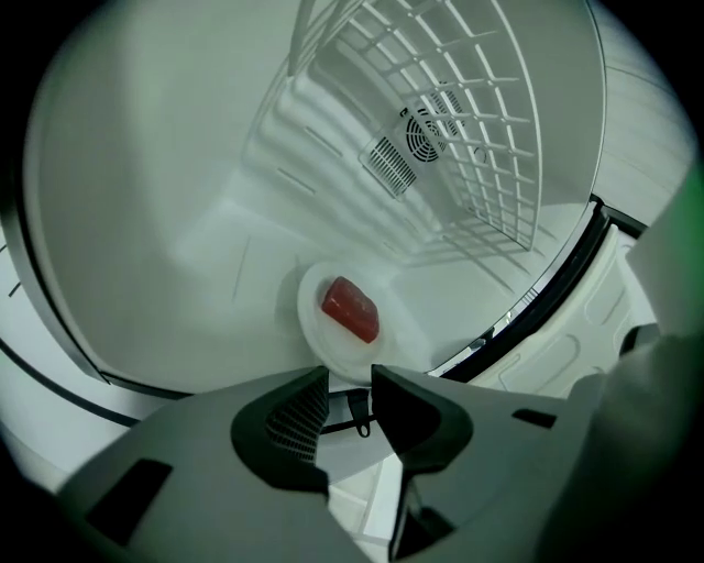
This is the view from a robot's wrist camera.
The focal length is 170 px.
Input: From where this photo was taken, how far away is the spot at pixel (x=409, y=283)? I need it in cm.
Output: Approximately 34.1 centimetres
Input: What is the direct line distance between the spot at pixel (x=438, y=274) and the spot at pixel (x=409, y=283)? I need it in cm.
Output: Approximately 6.3 centimetres
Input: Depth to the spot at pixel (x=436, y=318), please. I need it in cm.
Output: Approximately 27.8 centimetres
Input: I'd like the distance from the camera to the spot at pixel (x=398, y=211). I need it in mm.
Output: Approximately 266 millimetres
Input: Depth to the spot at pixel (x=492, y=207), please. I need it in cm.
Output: Approximately 20.6 centimetres
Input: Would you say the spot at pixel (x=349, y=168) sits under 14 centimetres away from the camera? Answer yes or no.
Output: No
